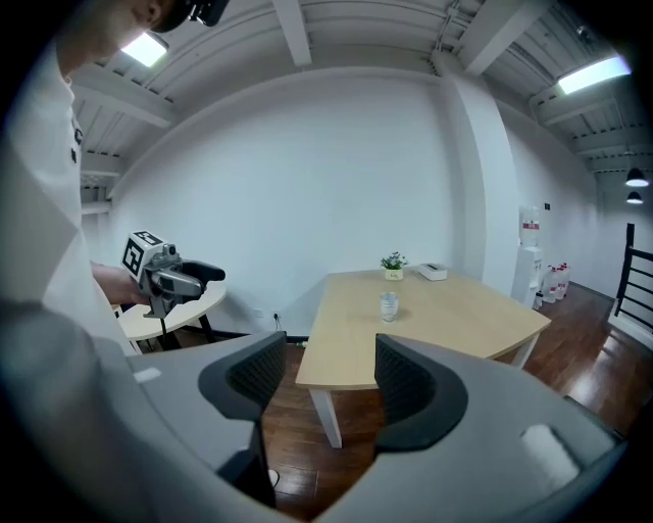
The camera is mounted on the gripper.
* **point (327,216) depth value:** 120.5 cm
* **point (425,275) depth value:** 95.4 cm
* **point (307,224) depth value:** 123.2 cm
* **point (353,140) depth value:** 105.2 cm
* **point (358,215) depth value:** 118.3 cm
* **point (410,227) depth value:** 116.4 cm
